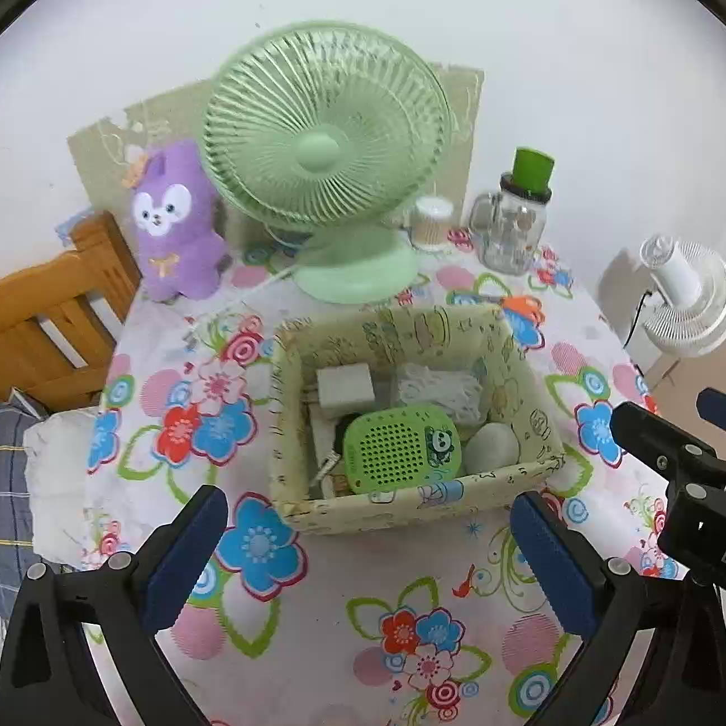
Looking at the picture, what's the actual width of the white cube?
about 0.047 metres
Give the 3D distance separating the white cube at (346, 385) and the fabric storage box at (406, 512).
about 0.123 metres
What's the length of the vector from the green perforated case at (400, 449) to the flowered tablecloth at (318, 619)?
about 0.158 metres
